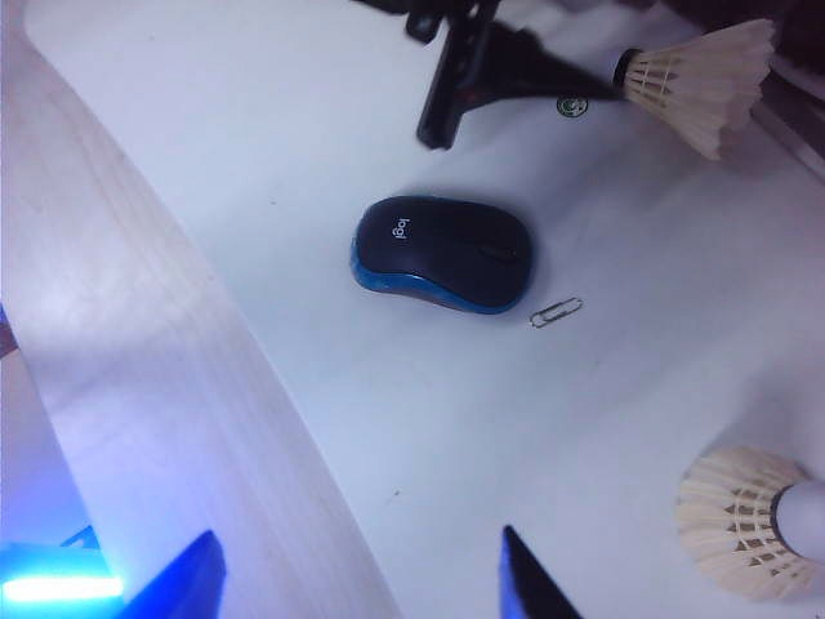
Question: What move, in centimetres along the camera axes (x forward, y left, z up), would bring the gripper's fingertips exactly to the badminton ball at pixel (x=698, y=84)?
Answer: (19.4, -14.6, 14.7)

Question: Using camera axes x forward, y left, z up, what displacement in centimetres would take the gripper's fingertips to the paper clip?
Answer: (21.3, -8.5, 3.6)

Question: How far is the mouse from the fingertips along the camera's axes (x forward, y left, z up)? Express x, y, z in centimetres as the signed offset from the fingertips to it.
Answer: (19.6, -2.7, 6.4)

